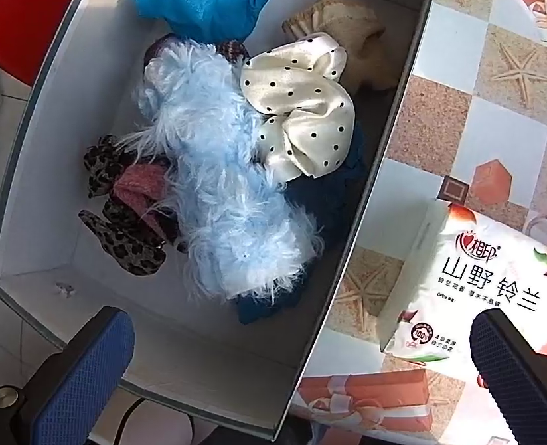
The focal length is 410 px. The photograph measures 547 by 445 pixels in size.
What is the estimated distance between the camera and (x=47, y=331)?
0.688 ft

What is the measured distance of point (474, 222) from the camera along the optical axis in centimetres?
20.3

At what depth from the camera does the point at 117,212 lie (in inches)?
9.90

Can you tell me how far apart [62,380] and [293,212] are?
0.145 m

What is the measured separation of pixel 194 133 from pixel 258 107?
38 millimetres

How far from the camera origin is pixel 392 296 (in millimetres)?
252

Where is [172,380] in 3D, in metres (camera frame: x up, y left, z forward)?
(-0.091, 0.058, 0.219)

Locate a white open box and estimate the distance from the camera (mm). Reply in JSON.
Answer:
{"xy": [58, 111], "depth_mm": 236}

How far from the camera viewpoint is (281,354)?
0.919 ft

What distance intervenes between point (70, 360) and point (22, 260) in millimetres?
209

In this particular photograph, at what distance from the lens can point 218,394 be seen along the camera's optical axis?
8.58 inches

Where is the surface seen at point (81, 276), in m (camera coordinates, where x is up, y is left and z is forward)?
(-0.045, 0.154, 0.301)

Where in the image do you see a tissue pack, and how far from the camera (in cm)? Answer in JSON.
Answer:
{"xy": [503, 284], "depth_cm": 19.7}

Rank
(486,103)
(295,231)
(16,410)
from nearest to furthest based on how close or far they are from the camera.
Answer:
1. (16,410)
2. (295,231)
3. (486,103)

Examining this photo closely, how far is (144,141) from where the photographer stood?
0.638ft

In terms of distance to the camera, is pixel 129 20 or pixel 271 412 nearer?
pixel 271 412

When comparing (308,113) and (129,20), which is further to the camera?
(129,20)

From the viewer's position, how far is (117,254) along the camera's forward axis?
0.783 ft

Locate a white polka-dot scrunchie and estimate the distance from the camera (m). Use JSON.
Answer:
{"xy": [301, 111], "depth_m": 0.194}

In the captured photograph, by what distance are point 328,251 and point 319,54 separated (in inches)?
5.03
